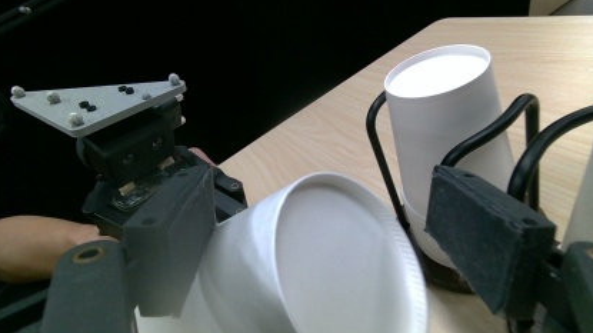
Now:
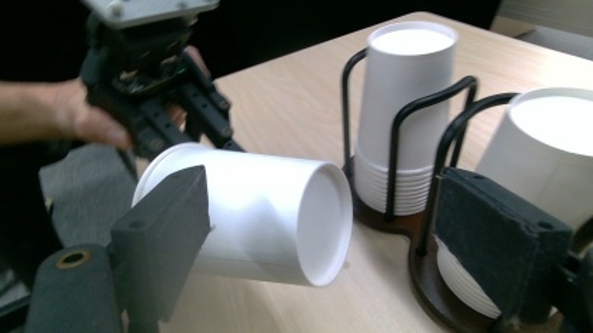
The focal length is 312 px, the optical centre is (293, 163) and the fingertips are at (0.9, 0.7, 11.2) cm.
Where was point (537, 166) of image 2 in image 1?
out of view
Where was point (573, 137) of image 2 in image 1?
out of view
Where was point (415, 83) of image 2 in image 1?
[454, 122]
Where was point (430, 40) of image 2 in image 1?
[459, 66]
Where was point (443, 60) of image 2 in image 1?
[482, 88]
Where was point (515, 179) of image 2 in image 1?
out of view
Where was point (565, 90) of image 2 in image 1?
out of view
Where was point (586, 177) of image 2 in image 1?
out of view
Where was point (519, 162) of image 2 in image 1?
out of view
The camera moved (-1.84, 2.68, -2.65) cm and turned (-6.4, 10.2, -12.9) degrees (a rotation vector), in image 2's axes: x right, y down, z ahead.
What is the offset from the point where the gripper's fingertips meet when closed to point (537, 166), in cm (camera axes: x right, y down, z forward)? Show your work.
Same point in image 1: out of view, so can't triangulate
Depth ≈ 13.2 cm
Right of the camera ≈ 10.5 cm
Down from the camera ≈ 0.1 cm
From the fingertips = (right, down, depth) - fingertips = (10.5, 0.1, 13.2) - (0.9, 0.7, 11.2) = (9.6, -0.6, 2.0) cm
Between the fingers? no
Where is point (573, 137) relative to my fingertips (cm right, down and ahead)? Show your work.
Same point in image 1: out of view, so can't triangulate
Depth ≈ 12.8 cm
Right of the camera = (x - centre x) * depth / focal length = (573 - 293) * 12.8 / 312 = 11.5 cm
Down from the camera = (y - centre y) * depth / focal length = (137 - 163) * 12.8 / 312 = -1.1 cm
From the fingertips = (right, down, depth) - fingertips = (11.5, -1.1, 12.8) - (0.9, 0.7, 11.2) = (10.6, -1.8, 1.6) cm
Between the fingers? no
